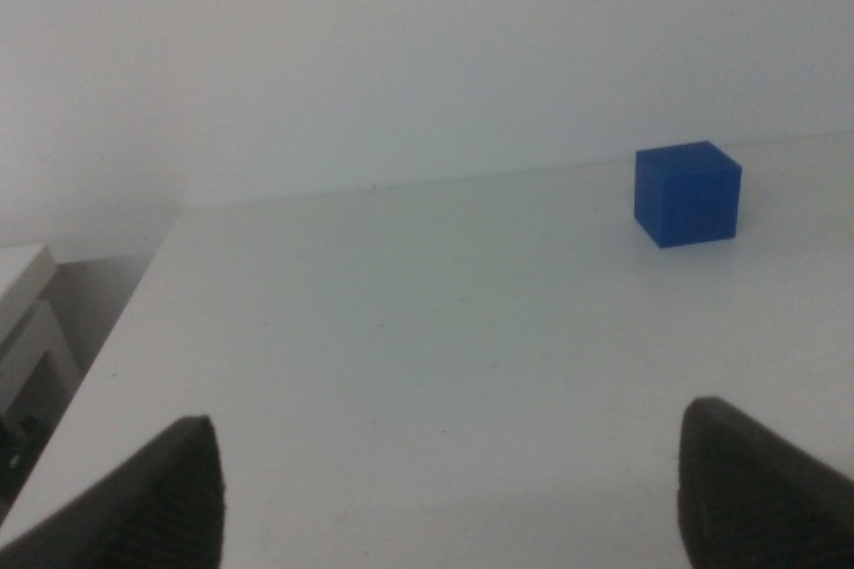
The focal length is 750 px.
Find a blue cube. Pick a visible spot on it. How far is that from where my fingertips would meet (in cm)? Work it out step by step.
Where the fingertips would meet: pixel (464, 454), depth ≈ 11.9 cm
Blue cube: pixel (686, 197), depth ≈ 48.8 cm
Forward = object depth − fingertip depth = 48.8 − 11.9 = 36.9 cm
Right of the fingertips ≈ 15.5 cm
Down from the fingertips ≈ -7.8 cm
Total distance = √(forward² + right² + down²) = √(36.9² + 15.5² + (-7.8)²) = 40.8 cm
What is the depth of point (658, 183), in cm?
49.3
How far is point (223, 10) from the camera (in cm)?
57.3
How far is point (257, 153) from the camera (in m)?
0.63
